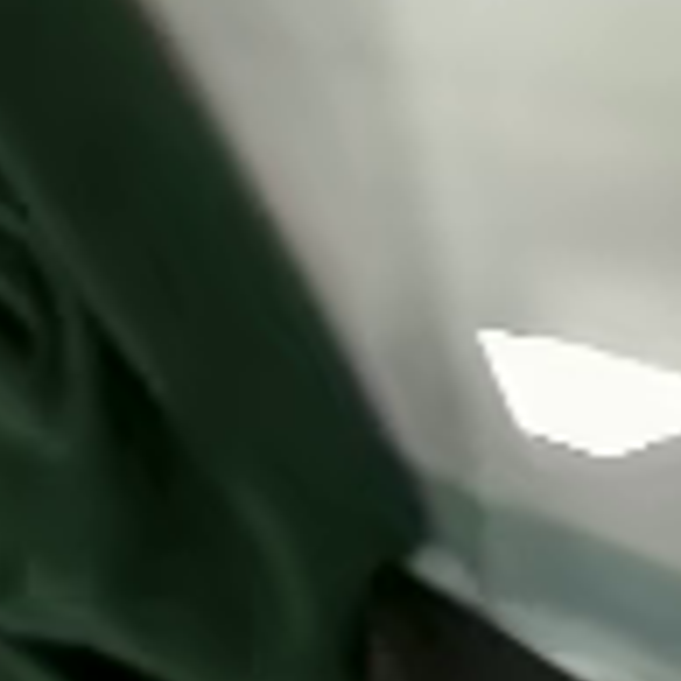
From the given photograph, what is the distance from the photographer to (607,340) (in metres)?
0.14

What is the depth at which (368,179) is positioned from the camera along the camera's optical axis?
14.9 cm

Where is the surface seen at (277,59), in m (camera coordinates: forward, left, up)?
(0.149, 0.006, 0.026)

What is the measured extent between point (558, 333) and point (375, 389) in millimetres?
27

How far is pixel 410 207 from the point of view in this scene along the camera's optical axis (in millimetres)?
147

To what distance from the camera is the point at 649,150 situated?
0.12m

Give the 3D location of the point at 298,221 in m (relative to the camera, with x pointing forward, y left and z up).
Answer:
(0.159, 0.004, 0.012)

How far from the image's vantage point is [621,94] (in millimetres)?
123

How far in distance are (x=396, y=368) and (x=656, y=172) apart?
42mm

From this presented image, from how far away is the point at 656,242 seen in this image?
0.13 m

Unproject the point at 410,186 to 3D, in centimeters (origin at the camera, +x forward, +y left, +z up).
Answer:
(14.6, -0.6, 1.4)

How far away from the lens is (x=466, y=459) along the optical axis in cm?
16.0

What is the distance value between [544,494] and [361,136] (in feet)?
0.12

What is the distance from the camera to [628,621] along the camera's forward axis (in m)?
0.15

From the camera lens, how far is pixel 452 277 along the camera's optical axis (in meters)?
0.15

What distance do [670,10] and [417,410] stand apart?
0.06 metres

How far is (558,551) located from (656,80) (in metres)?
0.05

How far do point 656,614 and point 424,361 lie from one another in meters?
0.03
